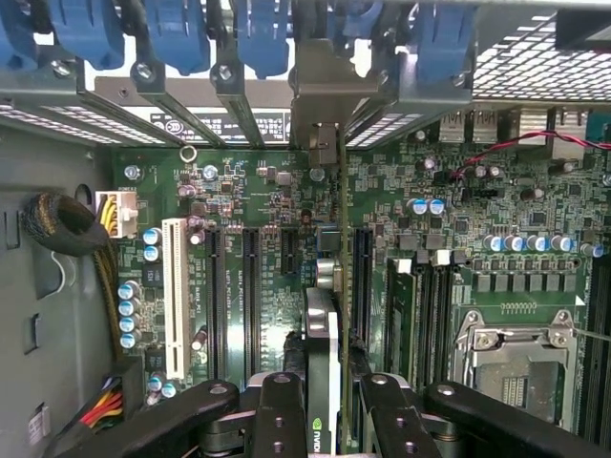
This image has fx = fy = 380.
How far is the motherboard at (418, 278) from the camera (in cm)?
22.0
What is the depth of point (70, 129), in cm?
14.5
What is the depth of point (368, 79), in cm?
9.9
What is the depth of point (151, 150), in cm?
20.1
